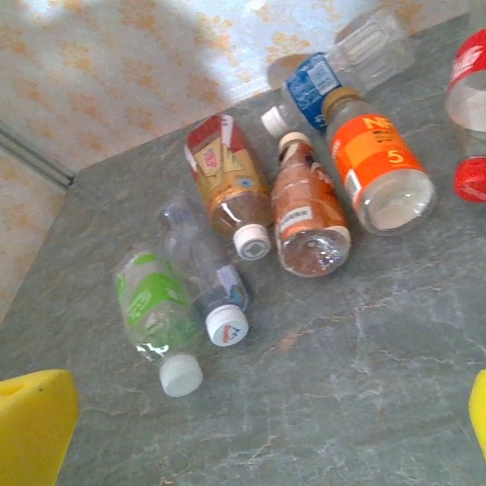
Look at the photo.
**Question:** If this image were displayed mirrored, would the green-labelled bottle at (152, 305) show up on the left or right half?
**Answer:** Right.

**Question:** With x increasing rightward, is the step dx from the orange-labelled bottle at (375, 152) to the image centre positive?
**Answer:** No.

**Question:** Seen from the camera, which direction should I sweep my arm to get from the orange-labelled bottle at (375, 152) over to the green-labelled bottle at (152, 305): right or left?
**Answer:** Left.

